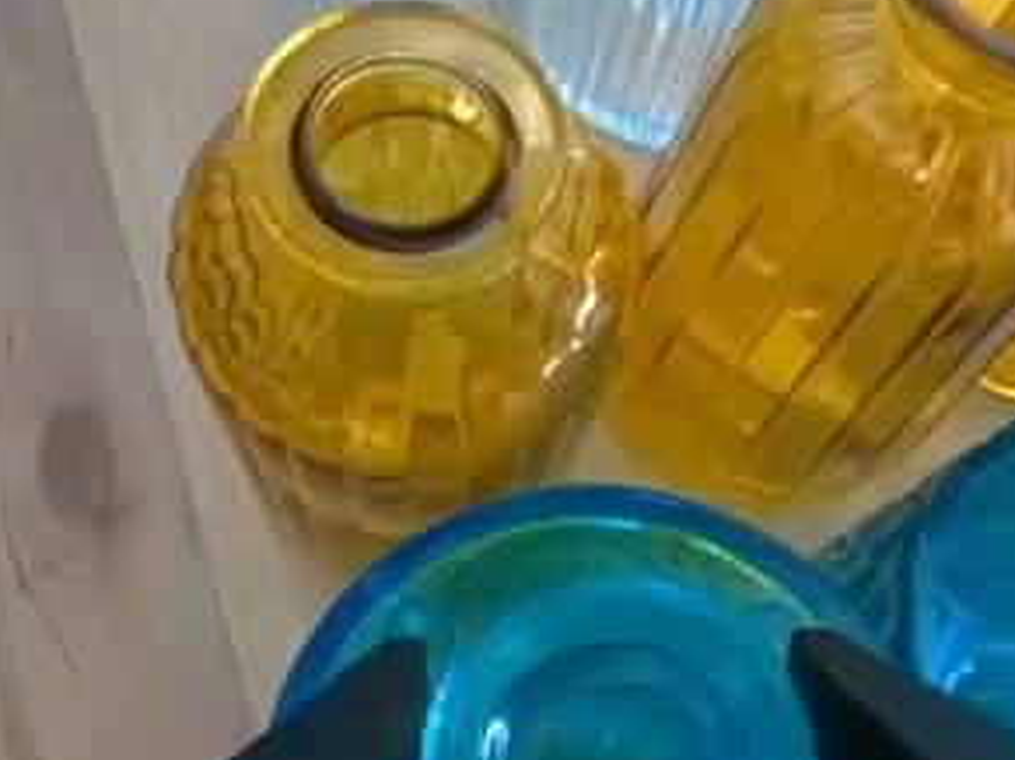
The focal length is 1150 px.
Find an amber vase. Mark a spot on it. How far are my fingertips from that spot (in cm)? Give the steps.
Where the fingertips would meet: at (616, 688), depth ~ 10.9 cm
Amber vase: at (400, 222), depth ~ 12.6 cm
Ahead = object depth - fingertip depth = 12.6 - 10.9 = 1.7 cm
Right of the fingertips ~ -2.2 cm
Down from the fingertips ~ -4.8 cm
Distance = sqrt(ahead**2 + right**2 + down**2) = sqrt(1.7**2 + (-2.2)**2 + (-4.8)**2) = 5.5 cm
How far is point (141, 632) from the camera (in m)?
0.246
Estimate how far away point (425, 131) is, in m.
0.128
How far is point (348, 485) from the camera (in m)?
0.146
